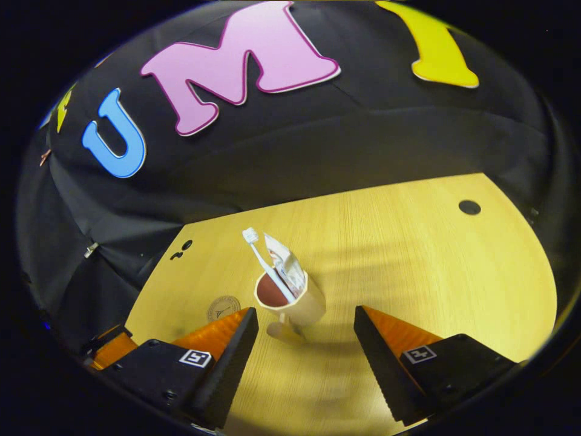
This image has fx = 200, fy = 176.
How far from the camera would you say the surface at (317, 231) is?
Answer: 0.422 metres.
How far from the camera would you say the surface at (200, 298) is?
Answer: 0.390 metres.
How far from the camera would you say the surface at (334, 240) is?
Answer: 0.377 metres.
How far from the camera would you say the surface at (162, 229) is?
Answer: 0.748 metres.
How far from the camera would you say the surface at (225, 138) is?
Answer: 0.382 metres.
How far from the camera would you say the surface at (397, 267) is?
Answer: 0.267 metres.
